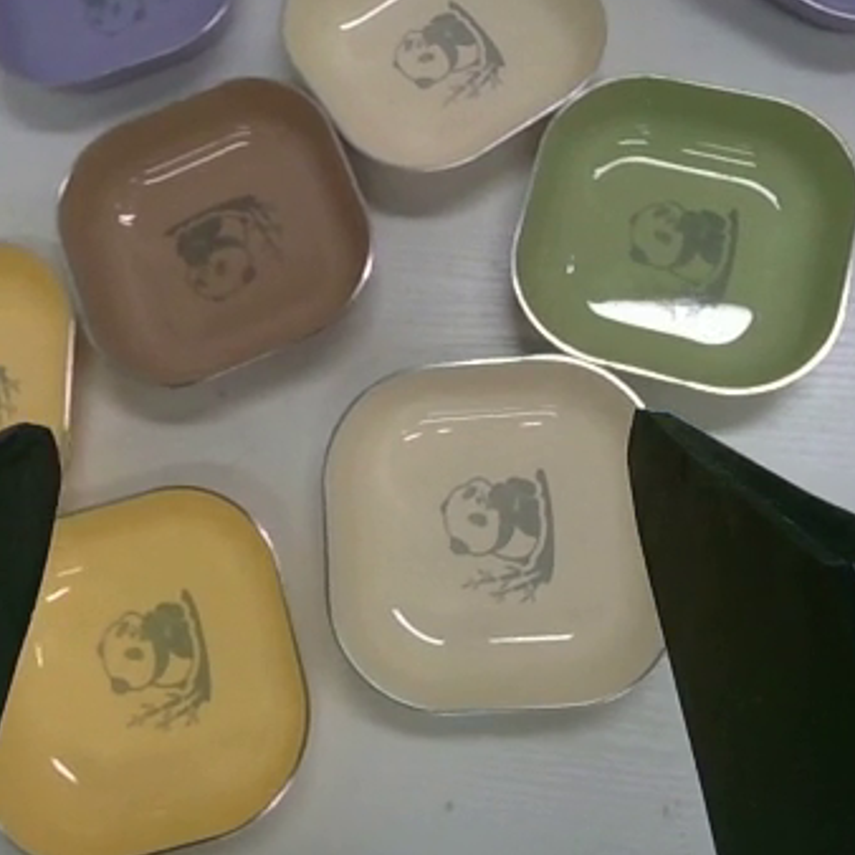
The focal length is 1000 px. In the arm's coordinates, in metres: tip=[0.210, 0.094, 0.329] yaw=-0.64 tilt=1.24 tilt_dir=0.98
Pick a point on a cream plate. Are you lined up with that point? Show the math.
Cream plate: pixel (486, 575)
Spot straight below the gripper: (467, 604)
Gap right in the picture: about 0.009 m
Gap up in the picture: about 0.012 m
Picture right, in the arm's axes = (cos(yaw), sin(yaw)) = (cos(-0.64), sin(-0.64)) = (0.802, -0.597)
Picture up, in the arm's axes = (-sin(yaw), cos(yaw)) = (0.597, 0.802)
Move = gap right * picture right + gap up * picture up = 0.009 * (0.802, -0.597) + 0.012 * (0.597, 0.802) = (0.014, 0.004) m
New position = tip + move = (0.210, 0.094) + (0.014, 0.004) = (0.224, 0.098) m
Length of the move = sqrt(0.014^2 + 0.004^2) = 0.015 m
Lined up (within 0.02 m)? 0.015 < 0.02, so yes
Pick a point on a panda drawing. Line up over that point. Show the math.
Panda drawing: pixel (499, 519)
Spot straight below the gripper: (467, 604)
Gap right in the picture: about 0.016 m
Gap up in the picture: about 0.036 m
Picture right, in the arm's axes = (cos(yaw), sin(yaw)) = (cos(-0.64), sin(-0.64)) = (0.802, -0.597)
Picture up, in the arm's axes = (-sin(yaw), cos(yaw)) = (0.597, 0.802)
Move = gap right * picture right + gap up * picture up = 0.016 * (0.802, -0.597) + 0.036 * (0.597, 0.802) = (0.034, 0.019) m
New position = tip + move = (0.210, 0.094) + (0.034, 0.019) = (0.244, 0.113) m
Length of the move = sqrt(0.034^2 + 0.019^2) = 0.039 m
Lined up to begin with (within 0.02 m)? 0.039 >= 0.02, so no
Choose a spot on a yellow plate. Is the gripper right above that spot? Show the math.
Yellow plate: pixel (155, 722)
Spot straight below the gripper: (467, 604)
Gap right in the picture: about -0.136 m
Gap up in the picture: about -0.048 m
Picture right, in the arm's axes = (cos(yaw), sin(yaw)) = (cos(-0.64), sin(-0.64)) = (0.802, -0.597)
Picture up, in the arm's axes = (-sin(yaw), cos(yaw)) = (0.597, 0.802)
Move = gap right * picture right + gap up * picture up = -0.136 * (0.802, -0.597) + (-0.048) * (0.597, 0.802) = (-0.138, 0.043) m
New position = tip + move = (0.210, 0.094) + (-0.138, 0.043) = (0.072, 0.137) m
Length of the move = sqrt((-0.138)^2 + 0.043^2) = 0.145 m
Lined up (within 0.02 m)? 0.145 >= 0.02, so no
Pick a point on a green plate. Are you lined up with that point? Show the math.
Green plate: pixel (689, 208)
Spot straight below the gripper: (467, 604)
Gap right in the picture: about 0.113 m
Gap up in the picture: about 0.178 m
Picture right, in the arm's axes = (cos(yaw), sin(yaw)) = (cos(-0.64), sin(-0.64)) = (0.802, -0.597)
Picture up, in the arm's axes = (-sin(yaw), cos(yaw)) = (0.597, 0.802)
Move = gap right * picture right + gap up * picture up = 0.113 * (0.802, -0.597) + 0.178 * (0.597, 0.802) = (0.197, 0.075) m
New position = tip + move = (0.210, 0.094) + (0.197, 0.075) = (0.407, 0.169) m
Length of the move = sqrt(0.197^2 + 0.075^2) = 0.211 m
Lined up (within 0.02 m)? 0.211 >= 0.02, so no
